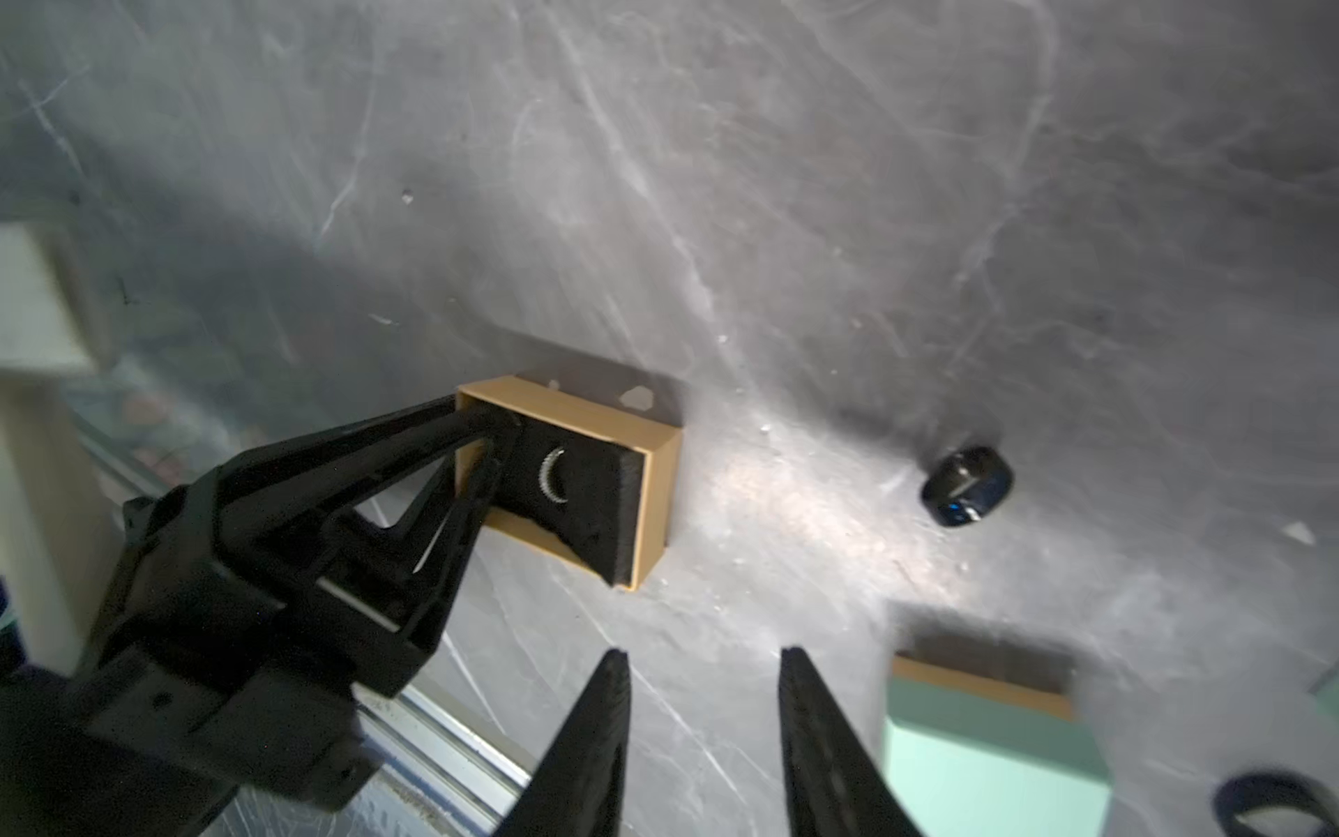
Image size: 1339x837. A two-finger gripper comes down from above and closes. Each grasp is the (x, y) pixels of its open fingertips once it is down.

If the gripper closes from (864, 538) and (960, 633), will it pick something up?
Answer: No

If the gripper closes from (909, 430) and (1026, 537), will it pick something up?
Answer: Yes

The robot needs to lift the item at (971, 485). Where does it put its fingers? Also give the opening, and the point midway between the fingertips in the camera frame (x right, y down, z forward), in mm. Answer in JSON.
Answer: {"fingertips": [[914, 433], [1018, 536]], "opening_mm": 38, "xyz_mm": [78, 20, 133]}

